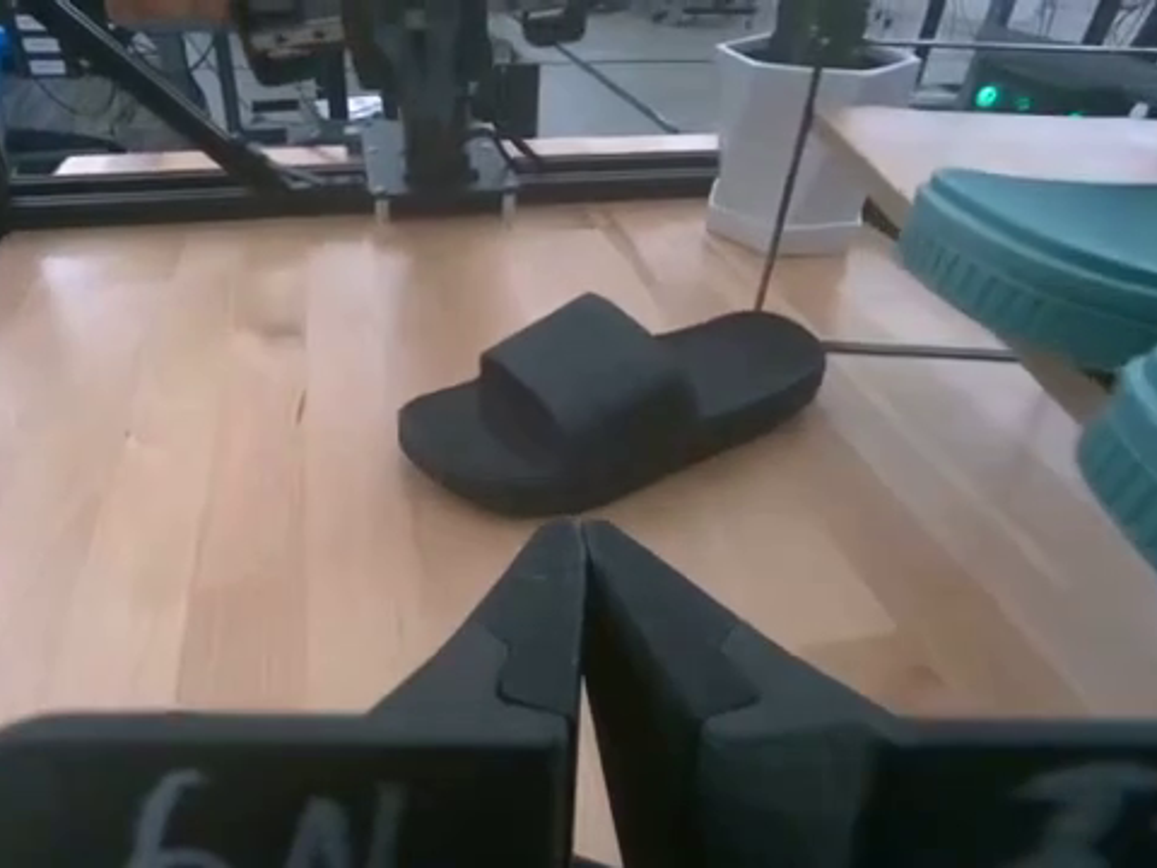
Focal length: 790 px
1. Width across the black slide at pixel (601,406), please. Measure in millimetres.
98 mm
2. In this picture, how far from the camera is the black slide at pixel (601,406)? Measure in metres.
0.358 m
